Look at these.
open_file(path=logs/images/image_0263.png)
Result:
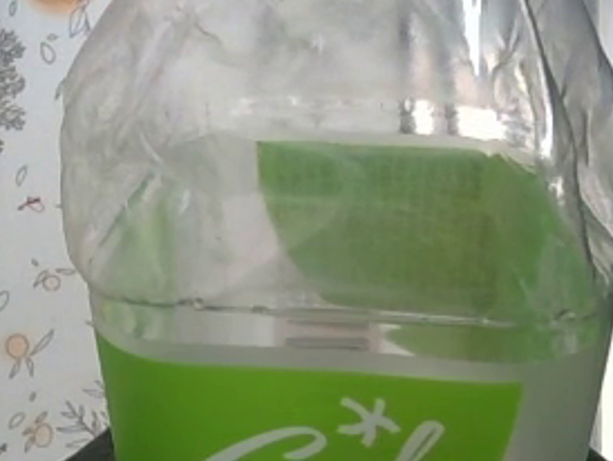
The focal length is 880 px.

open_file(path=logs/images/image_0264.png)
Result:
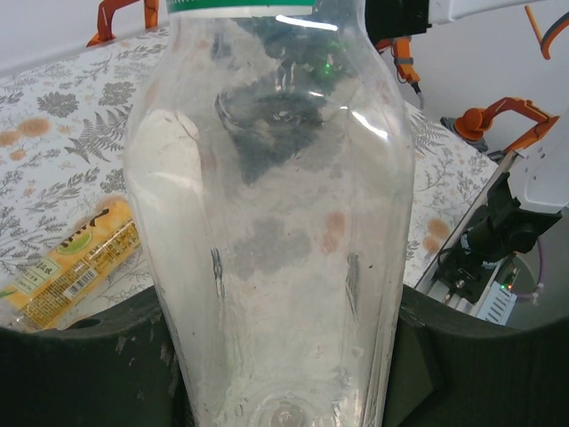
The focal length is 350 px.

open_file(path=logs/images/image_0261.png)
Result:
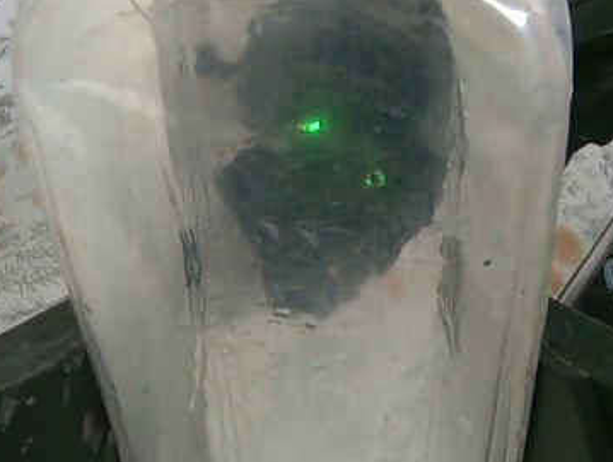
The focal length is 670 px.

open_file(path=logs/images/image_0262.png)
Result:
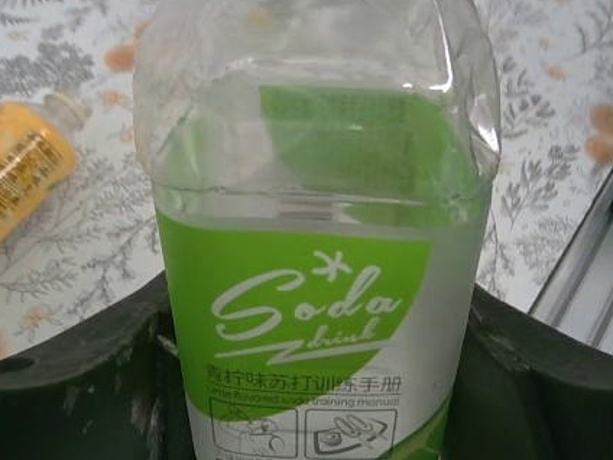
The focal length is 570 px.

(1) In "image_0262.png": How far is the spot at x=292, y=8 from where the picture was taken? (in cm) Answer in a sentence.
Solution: The depth is 7.7 cm.
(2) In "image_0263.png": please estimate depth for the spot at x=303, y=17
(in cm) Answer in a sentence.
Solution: It's 7.6 cm away.
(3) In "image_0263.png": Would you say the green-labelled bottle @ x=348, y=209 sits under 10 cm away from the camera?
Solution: Yep.
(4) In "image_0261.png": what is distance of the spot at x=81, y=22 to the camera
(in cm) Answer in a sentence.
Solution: I'd say 6.9 cm.
